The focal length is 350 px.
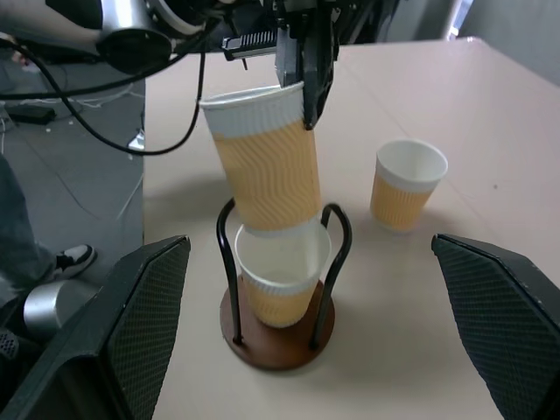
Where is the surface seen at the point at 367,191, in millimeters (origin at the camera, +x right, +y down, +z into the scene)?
(118, -24, 442)

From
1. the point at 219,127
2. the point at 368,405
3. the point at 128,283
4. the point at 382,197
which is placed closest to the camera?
the point at 128,283

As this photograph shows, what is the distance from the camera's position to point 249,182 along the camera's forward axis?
0.208 metres

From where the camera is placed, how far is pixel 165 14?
295mm

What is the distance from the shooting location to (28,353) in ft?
1.178

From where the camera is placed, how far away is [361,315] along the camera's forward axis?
1.062 ft

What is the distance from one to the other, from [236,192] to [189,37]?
0.189 meters

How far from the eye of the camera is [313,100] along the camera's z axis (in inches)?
7.54

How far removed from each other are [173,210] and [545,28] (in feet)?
3.473

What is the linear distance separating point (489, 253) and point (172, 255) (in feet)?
0.253

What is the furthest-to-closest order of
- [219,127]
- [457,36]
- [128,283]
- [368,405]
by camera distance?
[457,36]
[368,405]
[219,127]
[128,283]

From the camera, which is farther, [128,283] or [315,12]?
[315,12]

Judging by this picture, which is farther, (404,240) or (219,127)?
(404,240)

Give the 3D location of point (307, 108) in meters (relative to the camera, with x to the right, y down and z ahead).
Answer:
(0.018, -0.057, 0.194)

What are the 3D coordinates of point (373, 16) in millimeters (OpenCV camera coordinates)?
(291, -582, 1023)

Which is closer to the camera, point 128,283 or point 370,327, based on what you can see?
point 128,283

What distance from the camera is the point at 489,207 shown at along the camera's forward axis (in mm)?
436

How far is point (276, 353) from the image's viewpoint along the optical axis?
0.292 m

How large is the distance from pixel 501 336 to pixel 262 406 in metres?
0.241

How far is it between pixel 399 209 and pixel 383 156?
0.061m

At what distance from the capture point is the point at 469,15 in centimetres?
110.8

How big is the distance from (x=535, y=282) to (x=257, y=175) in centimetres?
15.3

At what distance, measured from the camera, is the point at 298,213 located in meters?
0.226
